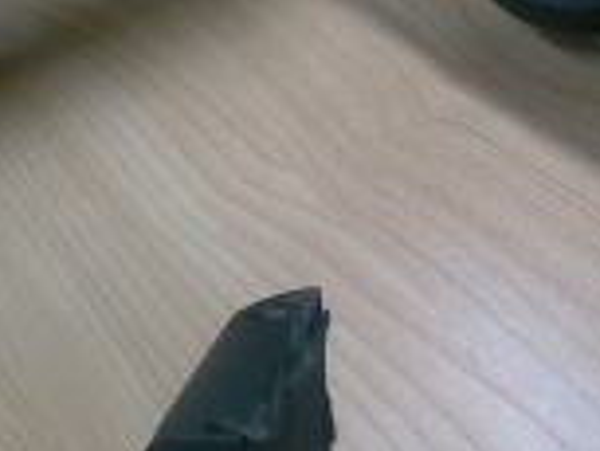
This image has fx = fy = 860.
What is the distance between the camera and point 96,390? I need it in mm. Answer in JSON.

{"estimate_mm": 257}

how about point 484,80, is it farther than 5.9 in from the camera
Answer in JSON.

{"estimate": true}

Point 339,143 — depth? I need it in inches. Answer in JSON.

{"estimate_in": 11.5}

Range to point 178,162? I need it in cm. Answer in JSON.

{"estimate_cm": 31.6}

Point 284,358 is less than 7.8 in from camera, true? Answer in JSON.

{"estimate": true}

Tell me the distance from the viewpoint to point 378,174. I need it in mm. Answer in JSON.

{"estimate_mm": 276}

